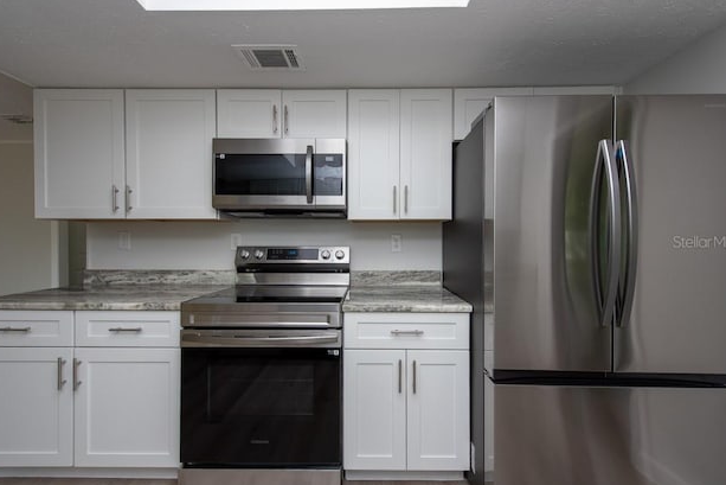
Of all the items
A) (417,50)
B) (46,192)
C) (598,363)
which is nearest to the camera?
(598,363)

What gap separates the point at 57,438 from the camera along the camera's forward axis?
2030 millimetres

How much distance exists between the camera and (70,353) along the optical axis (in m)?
2.03

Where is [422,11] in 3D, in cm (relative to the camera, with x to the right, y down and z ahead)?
(23, -89, 159)

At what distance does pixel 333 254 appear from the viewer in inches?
104

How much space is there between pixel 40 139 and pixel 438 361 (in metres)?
2.53

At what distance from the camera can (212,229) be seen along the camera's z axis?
2.73 m

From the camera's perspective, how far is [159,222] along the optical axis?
271 centimetres

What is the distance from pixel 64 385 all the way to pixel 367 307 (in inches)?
60.2

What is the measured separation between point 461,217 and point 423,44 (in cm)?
87

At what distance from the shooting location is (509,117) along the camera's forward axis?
5.14 ft

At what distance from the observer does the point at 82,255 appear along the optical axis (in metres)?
4.74

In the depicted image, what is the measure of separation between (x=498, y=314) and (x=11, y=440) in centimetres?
239

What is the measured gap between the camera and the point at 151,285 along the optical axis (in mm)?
2696

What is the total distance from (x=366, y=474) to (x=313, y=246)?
1340mm

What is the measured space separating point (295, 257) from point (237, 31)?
1.34 meters

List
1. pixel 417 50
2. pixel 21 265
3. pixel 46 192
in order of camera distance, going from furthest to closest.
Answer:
pixel 21 265
pixel 46 192
pixel 417 50

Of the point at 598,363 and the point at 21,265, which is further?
the point at 21,265

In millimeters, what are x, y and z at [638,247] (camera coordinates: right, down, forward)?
(1022, 17, 1530)

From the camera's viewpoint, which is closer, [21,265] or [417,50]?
[417,50]

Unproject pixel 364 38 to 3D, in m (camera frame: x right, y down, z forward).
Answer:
(0.01, -0.89, 1.81)

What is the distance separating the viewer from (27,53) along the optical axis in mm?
1984
